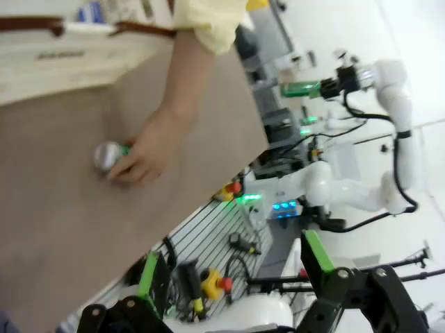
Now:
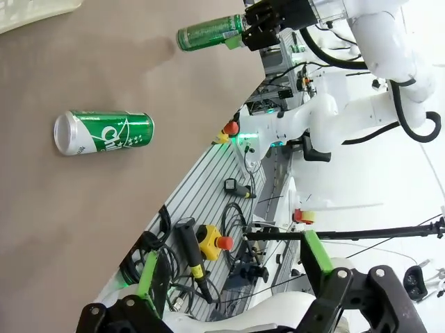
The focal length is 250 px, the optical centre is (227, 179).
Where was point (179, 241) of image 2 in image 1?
[183, 278]
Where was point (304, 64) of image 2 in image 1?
[314, 136]
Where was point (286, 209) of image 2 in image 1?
[291, 269]
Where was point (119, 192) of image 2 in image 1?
[136, 214]
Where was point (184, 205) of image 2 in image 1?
[190, 248]
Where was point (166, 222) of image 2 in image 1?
[173, 258]
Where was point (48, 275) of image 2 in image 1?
[74, 257]
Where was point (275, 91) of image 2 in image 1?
[287, 164]
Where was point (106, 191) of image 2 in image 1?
[127, 211]
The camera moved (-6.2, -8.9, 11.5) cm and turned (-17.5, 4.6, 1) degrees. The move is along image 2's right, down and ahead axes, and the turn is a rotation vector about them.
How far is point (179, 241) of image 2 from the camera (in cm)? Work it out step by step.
Same point in image 1: (183, 278)
Lens distortion: too large to triangulate
Estimated depth ≈ 64.3 cm
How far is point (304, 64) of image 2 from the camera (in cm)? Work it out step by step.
Same point in image 1: (314, 136)
Lens distortion: too large to triangulate
Estimated depth ≈ 253.4 cm
